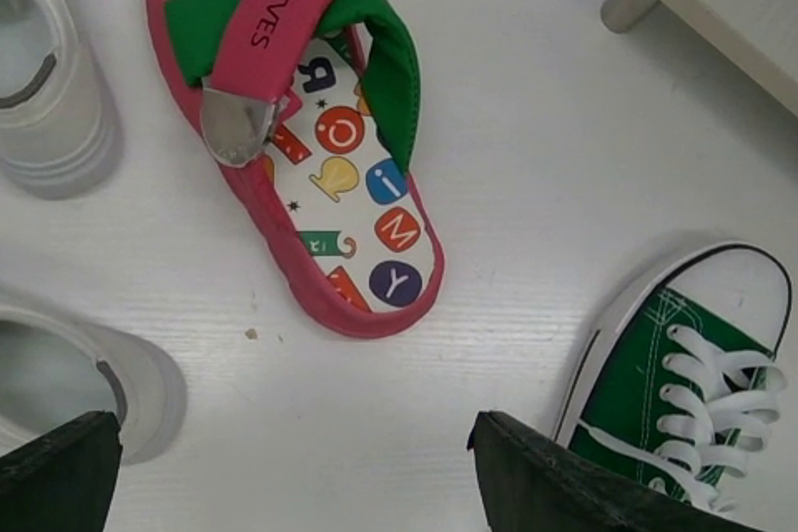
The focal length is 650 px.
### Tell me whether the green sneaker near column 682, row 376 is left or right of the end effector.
Right.

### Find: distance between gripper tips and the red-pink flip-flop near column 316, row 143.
Around 8.9 in.

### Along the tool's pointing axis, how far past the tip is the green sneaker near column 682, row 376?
Around 4.6 in.

